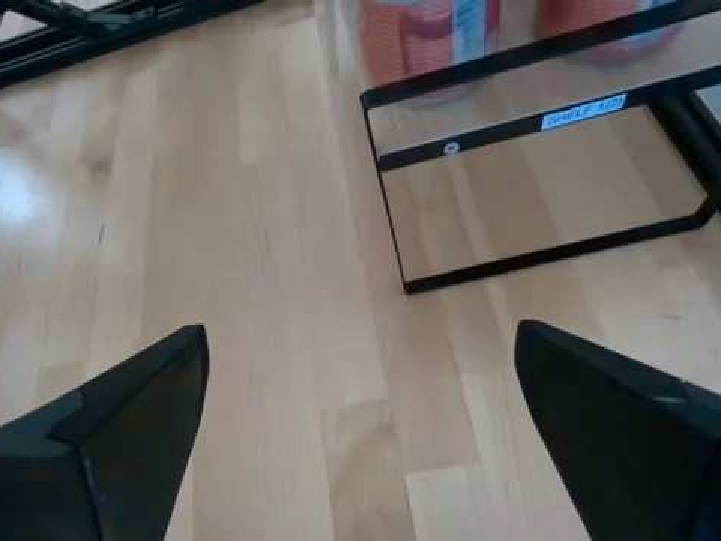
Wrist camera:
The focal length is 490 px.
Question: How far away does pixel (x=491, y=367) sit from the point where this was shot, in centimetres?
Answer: 32.4 cm.

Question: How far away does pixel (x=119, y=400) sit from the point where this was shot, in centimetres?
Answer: 6.6 cm.

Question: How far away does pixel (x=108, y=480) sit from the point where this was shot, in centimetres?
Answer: 6.2 cm.

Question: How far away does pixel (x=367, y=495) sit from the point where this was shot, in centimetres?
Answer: 29.9 cm.

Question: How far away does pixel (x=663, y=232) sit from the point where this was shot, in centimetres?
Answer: 34.6 cm.

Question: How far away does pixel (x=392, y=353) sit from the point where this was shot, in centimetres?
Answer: 33.8 cm.

